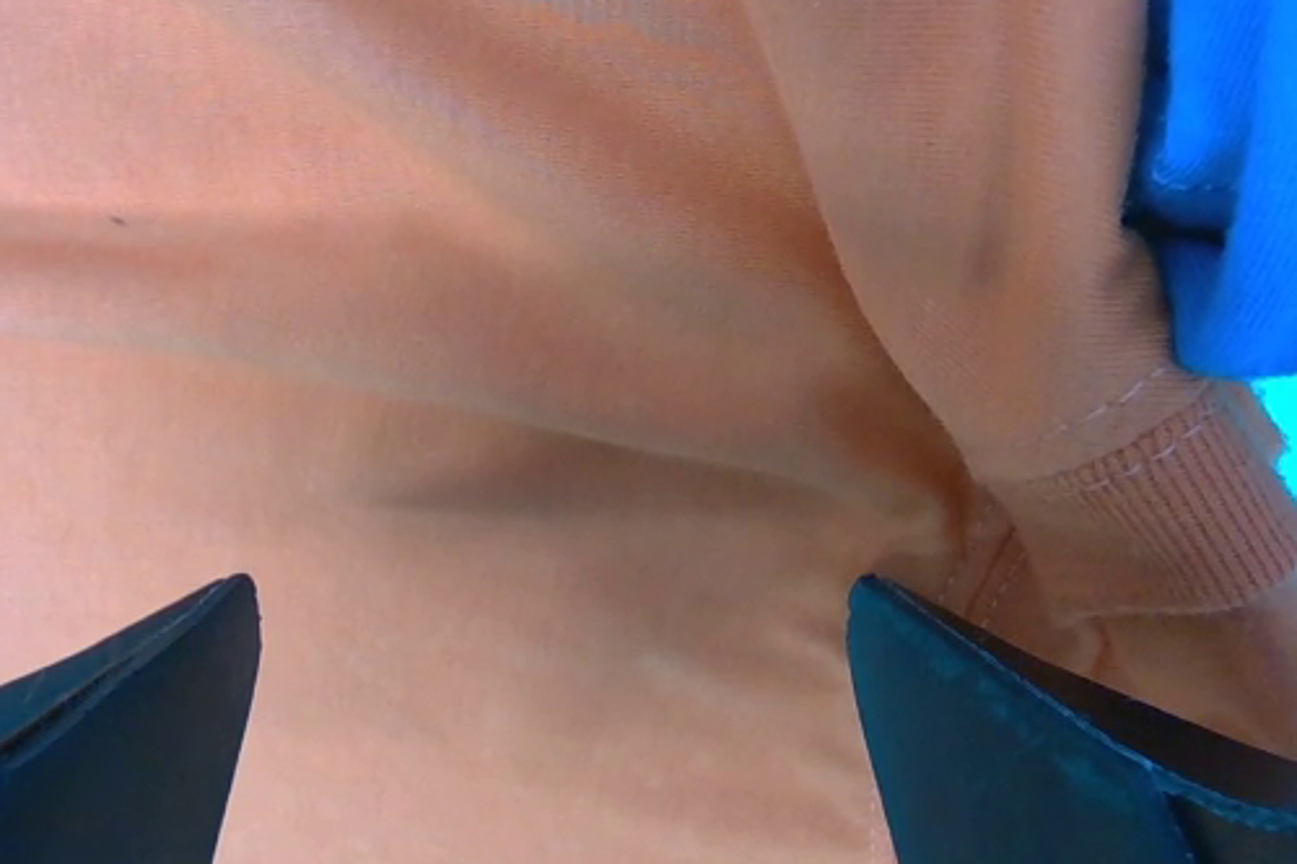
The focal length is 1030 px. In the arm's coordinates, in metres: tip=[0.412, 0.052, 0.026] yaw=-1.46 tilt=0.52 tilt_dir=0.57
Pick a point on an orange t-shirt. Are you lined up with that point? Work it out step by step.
Orange t-shirt: pixel (553, 252)
Spot straight below the gripper: (574, 551)
Error right in the image ≈ -0.002 m
Error up in the image ≈ 0.047 m
Image right, in the arm's axes = (cos(yaw), sin(yaw)) = (cos(-1.46), sin(-1.46)) = (0.111, -0.994)
Image up, in the arm's axes = (-sin(yaw), cos(yaw)) = (0.994, 0.111)
Move = error right * image right + error up * image up = -0.002 * (0.111, -0.994) + 0.047 * (0.994, 0.111) = (0.046, 0.007) m
New position = tip + move = (0.412, 0.052) + (0.046, 0.007) = (0.458, 0.059) m
Distance to move = sqrt(0.046^2 + 0.007^2) = 0.047 m
Lined up (within 0.02 m)? 0.047 >= 0.02, so no
